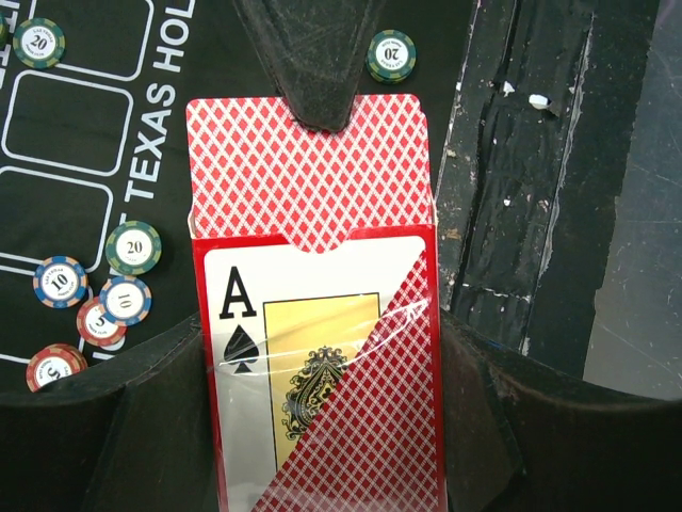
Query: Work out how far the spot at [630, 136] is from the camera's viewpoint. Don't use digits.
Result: Thirty-six centimetres
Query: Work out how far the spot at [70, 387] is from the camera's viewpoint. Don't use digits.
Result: Seven centimetres
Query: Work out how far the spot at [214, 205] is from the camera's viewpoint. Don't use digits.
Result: Eleven centimetres
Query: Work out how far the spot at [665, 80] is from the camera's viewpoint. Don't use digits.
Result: Thirty-six centimetres
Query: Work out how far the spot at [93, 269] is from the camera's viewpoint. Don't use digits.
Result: Thirty-three centimetres
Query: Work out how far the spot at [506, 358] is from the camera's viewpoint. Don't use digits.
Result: Nine centimetres
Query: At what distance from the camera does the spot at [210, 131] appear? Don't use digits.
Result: Eleven centimetres
